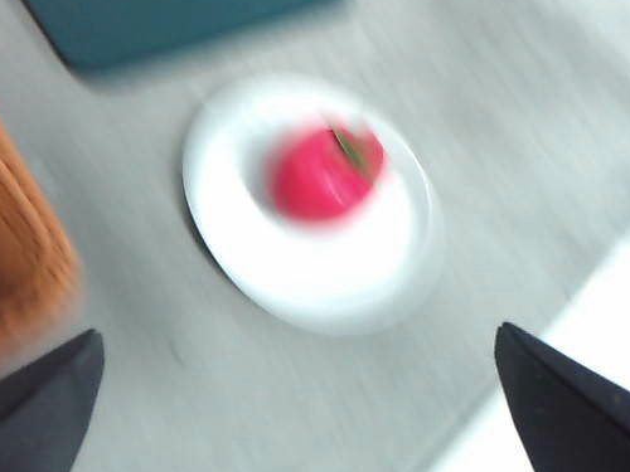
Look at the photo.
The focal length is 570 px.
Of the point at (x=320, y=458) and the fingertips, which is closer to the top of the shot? The fingertips.
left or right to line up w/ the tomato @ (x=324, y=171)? Right.
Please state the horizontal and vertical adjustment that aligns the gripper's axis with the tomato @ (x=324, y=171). Right by 1.3 centimeters, down by 3.4 centimeters.
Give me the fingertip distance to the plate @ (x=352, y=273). 27.8 centimeters.
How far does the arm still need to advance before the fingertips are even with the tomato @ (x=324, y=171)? 23.3 centimeters.
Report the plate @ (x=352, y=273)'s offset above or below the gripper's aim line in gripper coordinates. Down by 11.4 centimeters.
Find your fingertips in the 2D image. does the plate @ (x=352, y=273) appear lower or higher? Higher.
